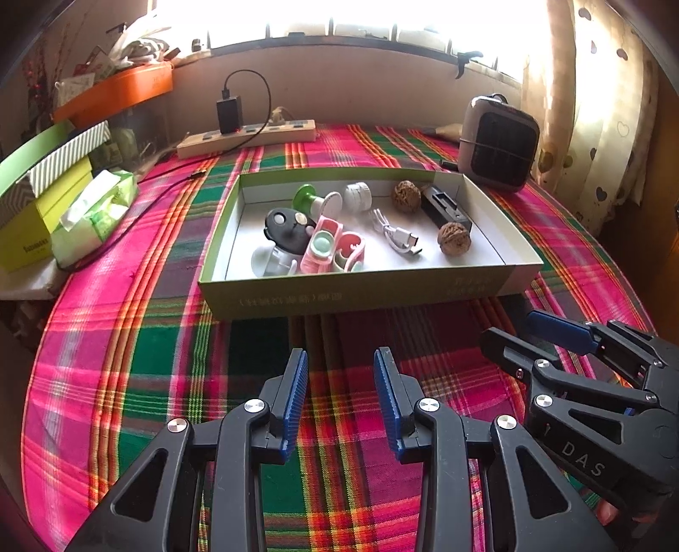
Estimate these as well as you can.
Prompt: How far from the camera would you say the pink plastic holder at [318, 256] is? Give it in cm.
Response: 16.0

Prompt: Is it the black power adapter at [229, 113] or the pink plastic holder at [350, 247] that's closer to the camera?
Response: pink plastic holder

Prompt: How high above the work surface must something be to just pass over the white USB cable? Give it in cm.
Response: 1.8

